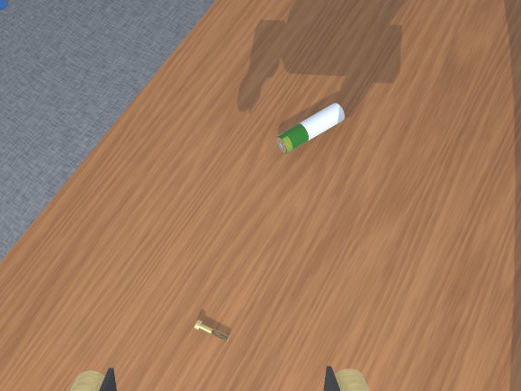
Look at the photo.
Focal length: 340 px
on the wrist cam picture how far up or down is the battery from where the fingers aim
up 0.073 meters
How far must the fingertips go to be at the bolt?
about 0.148 meters
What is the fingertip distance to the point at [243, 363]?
about 0.151 meters
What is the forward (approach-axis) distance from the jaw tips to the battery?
about 0.218 meters
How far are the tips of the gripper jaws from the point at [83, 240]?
about 0.225 meters
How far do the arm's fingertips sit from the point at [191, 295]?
about 0.162 meters
